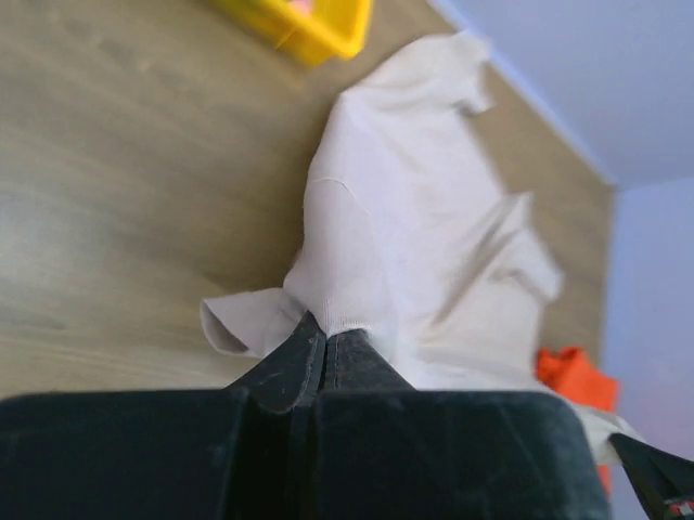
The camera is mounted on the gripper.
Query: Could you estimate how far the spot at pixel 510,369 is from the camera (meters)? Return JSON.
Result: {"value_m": 0.614}
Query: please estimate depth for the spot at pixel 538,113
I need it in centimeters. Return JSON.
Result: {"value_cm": 73.2}
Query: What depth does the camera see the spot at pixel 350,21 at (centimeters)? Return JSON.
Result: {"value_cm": 41.8}
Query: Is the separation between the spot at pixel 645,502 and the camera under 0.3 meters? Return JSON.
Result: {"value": false}
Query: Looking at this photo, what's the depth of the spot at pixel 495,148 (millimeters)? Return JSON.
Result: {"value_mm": 657}
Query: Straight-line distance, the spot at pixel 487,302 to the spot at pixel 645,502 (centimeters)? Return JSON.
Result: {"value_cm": 27.5}
